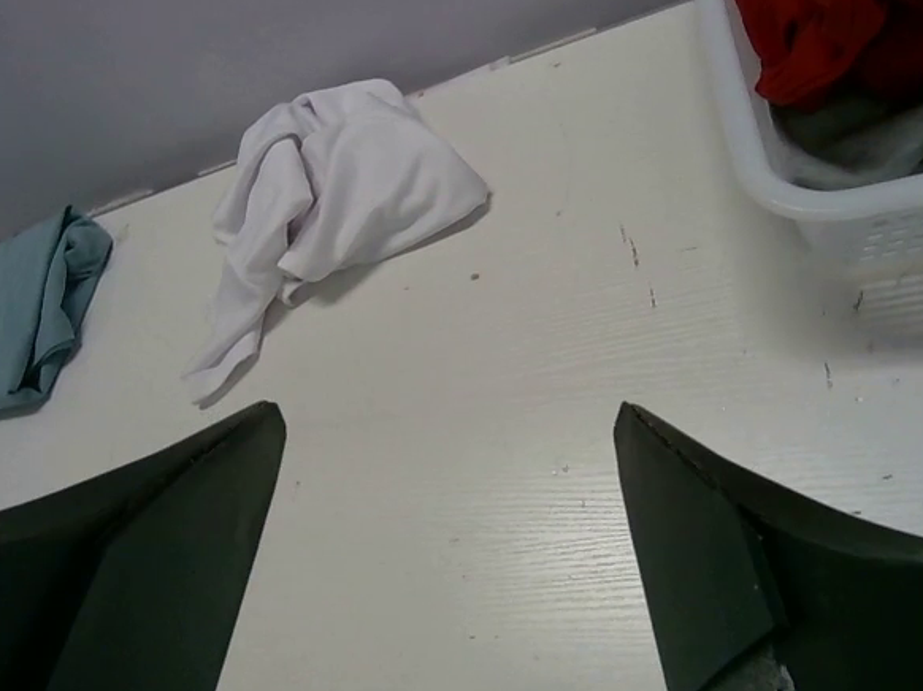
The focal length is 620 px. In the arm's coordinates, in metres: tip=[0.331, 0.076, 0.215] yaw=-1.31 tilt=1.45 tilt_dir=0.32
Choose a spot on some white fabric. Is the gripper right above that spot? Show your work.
White fabric: at (344, 181)
Where the gripper would land: (634, 577)
Error right in the picture ≈ -0.167 m
Error up in the picture ≈ 0.288 m
Picture right, in the arm's axes = (cos(yaw), sin(yaw)) = (cos(-1.31), sin(-1.31)) = (0.258, -0.966)
Picture up, in the arm's axes = (-sin(yaw), cos(yaw)) = (0.966, 0.258)
Move = error right × picture right + error up × picture up = -0.167 × (0.258, -0.966) + 0.288 × (0.966, 0.258) = (0.235, 0.236) m
Target = tip + move = (0.331, 0.076) + (0.235, 0.236) = (0.566, 0.312) m
Distance to move = √(0.235² + 0.236²) = 0.333 m
Lined up (within 0.02 m)? 0.333 ≥ 0.02, so no
